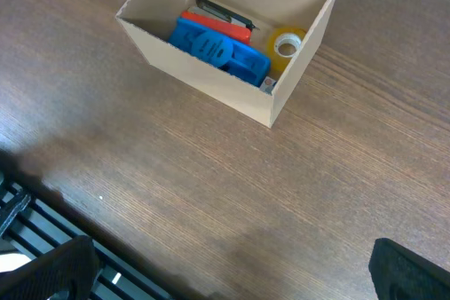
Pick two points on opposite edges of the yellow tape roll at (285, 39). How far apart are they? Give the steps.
True span ≈ 6.0 cm
Edge pixels: (272, 69), (290, 27)
Apparent span = √((290 − 272)² + (69 − 27)²) = 46 px
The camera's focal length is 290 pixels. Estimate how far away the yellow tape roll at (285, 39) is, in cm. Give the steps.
Distance from the camera = focal length × true span / apparent span = 290 × 6.0 / 46 = 37.8 cm
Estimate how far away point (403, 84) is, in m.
0.360
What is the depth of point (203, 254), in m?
0.335
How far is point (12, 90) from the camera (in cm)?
41.4
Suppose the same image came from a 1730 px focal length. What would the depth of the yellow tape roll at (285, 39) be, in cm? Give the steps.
Distance from the camera = focal length × true span / apparent span = 1730 × 6.0 / 46 = 225.7 cm
